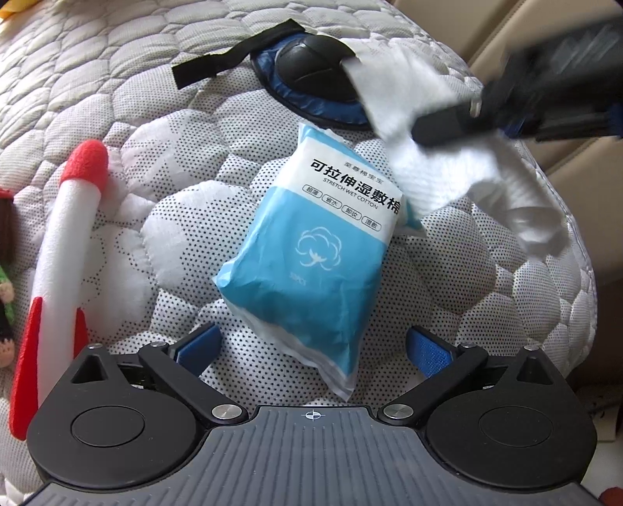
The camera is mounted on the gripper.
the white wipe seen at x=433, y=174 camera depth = 4.8 inches
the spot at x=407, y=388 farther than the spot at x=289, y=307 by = 1.3 inches
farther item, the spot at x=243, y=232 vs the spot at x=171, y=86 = the spot at x=171, y=86
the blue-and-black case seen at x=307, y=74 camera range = 7.1 inches
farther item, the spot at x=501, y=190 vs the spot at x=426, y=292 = the spot at x=426, y=292
